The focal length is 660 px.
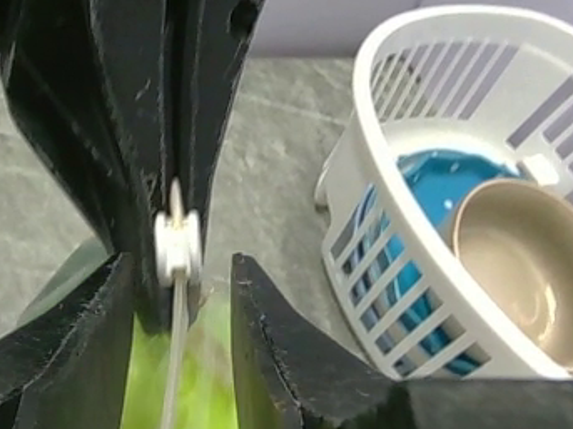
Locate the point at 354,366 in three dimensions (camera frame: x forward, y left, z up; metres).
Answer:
(0.087, -0.009, -0.019)

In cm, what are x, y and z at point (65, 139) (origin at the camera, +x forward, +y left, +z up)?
(16.5, 5.8, 2.0)

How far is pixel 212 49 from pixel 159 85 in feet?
0.049

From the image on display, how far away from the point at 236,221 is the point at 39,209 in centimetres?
17.0

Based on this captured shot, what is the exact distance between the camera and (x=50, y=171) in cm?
17.2

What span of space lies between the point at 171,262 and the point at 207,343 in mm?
27

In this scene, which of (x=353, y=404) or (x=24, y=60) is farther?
(x=24, y=60)

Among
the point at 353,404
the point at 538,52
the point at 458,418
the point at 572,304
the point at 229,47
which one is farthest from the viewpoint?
the point at 538,52

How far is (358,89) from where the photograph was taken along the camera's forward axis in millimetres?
492

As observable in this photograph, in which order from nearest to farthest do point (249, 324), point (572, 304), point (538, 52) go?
1. point (249, 324)
2. point (572, 304)
3. point (538, 52)

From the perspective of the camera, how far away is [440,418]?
0.113 ft

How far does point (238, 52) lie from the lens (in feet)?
0.494

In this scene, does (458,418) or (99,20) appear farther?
(99,20)

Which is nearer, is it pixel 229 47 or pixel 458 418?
pixel 458 418

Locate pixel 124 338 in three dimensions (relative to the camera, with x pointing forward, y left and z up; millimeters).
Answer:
(127, 32, -24)

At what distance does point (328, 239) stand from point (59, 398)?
1.627 ft

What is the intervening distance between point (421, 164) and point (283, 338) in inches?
18.82

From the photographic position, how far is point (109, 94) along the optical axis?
0.447 ft

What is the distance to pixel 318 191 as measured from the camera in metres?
0.621

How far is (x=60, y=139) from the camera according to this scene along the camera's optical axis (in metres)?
0.166

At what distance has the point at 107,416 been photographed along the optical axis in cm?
10.7

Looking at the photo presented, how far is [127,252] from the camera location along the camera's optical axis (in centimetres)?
15.8

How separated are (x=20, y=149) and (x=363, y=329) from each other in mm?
322
